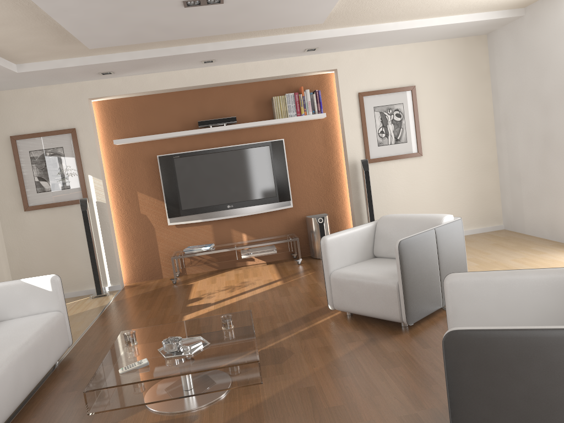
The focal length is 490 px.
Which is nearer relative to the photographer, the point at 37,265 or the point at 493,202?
the point at 37,265

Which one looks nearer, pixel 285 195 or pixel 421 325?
pixel 421 325

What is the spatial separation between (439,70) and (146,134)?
3.76m

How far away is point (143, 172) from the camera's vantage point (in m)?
6.12

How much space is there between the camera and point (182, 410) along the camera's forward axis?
2731 millimetres

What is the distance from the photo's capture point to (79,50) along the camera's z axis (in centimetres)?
468

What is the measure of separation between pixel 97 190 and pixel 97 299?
1285mm

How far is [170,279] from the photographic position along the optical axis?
586 cm

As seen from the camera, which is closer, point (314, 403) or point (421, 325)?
point (314, 403)

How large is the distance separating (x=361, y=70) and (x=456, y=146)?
157 centimetres

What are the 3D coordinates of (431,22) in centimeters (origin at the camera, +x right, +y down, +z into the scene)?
(162, -205, 528)

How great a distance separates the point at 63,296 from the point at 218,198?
2611 mm

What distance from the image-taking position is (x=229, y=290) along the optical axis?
17.1 feet

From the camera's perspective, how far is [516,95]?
5747mm

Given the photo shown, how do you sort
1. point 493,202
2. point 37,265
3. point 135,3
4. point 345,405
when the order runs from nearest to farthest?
point 345,405 < point 135,3 < point 37,265 < point 493,202

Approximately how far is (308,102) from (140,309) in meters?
3.15

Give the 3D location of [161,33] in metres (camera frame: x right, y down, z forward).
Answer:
(-1.03, -1.52, 4.18)

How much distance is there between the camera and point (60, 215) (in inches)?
229

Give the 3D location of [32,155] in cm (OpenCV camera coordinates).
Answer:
(-292, -66, 570)

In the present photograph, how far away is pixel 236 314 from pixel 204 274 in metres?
2.88

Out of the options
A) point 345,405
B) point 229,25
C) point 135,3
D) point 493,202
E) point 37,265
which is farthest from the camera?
point 493,202

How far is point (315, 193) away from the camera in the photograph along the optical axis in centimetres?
638

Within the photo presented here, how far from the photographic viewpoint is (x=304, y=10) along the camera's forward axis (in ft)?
13.4
